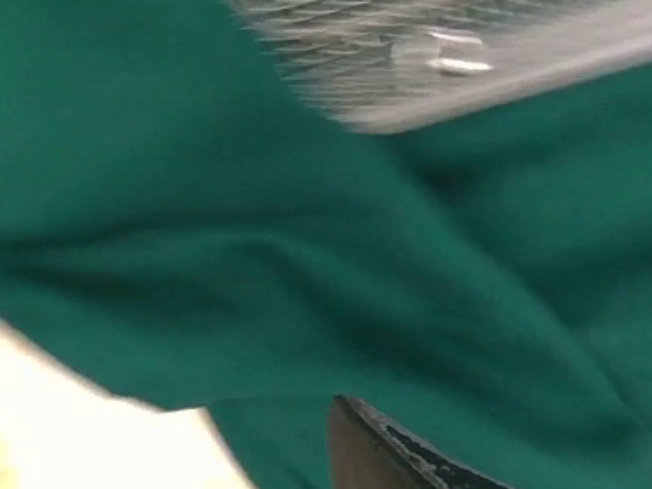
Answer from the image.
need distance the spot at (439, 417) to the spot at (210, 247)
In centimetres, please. 12.9
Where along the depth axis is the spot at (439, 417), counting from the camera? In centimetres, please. 33.4
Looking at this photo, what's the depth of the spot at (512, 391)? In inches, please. 13.6
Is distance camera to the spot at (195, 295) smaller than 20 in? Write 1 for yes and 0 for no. 1
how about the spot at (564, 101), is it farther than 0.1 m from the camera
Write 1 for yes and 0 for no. 1
